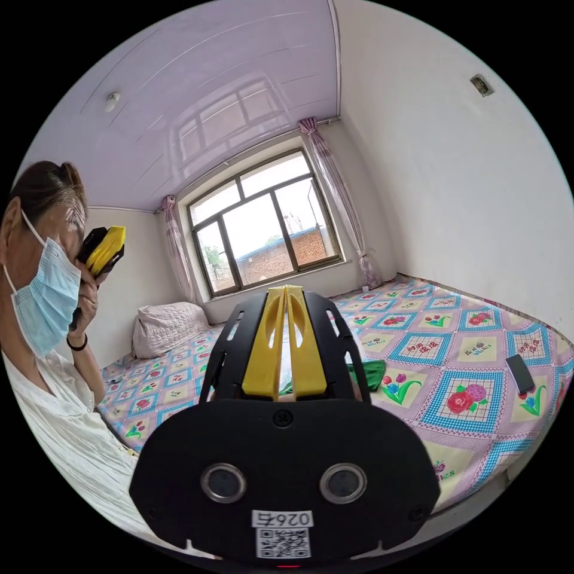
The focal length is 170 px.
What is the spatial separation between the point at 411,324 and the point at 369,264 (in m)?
1.095

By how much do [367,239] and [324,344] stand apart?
6.526 feet

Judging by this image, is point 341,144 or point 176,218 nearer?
point 341,144

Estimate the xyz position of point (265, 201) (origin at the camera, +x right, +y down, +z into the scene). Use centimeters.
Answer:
(-30.5, -125.3, 221.4)

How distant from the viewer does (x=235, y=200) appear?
7.625 feet

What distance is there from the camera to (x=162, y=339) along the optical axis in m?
1.665

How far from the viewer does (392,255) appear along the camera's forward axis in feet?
5.714

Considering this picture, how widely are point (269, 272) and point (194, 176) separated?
192.7 centimetres

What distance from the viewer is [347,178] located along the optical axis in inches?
64.38

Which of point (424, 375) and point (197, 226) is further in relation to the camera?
point (197, 226)

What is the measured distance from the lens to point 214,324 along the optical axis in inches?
96.80

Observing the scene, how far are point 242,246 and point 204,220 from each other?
2.872ft

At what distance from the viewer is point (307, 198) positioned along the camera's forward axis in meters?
2.096

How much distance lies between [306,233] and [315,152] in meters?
1.076

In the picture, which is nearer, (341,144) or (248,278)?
(341,144)

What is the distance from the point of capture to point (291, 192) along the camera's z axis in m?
2.119

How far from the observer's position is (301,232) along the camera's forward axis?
220.5cm

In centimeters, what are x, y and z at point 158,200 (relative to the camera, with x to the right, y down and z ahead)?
(-218.5, -150.7, 213.1)

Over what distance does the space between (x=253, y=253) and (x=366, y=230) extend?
154.1cm

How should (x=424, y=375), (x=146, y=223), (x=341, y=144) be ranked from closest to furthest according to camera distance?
(x=424, y=375) < (x=341, y=144) < (x=146, y=223)

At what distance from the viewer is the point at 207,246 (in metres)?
2.561

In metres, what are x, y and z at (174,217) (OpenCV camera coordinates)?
(-1.865, -1.191, 2.304)

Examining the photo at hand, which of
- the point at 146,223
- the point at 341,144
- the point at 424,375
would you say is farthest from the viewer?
the point at 146,223
